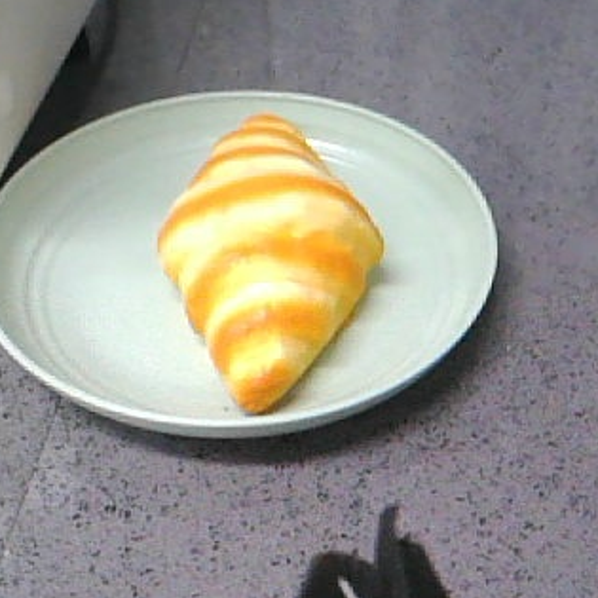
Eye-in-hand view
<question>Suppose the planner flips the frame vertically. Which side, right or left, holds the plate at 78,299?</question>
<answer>Left</answer>
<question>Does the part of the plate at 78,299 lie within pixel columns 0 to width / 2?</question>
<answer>Yes</answer>
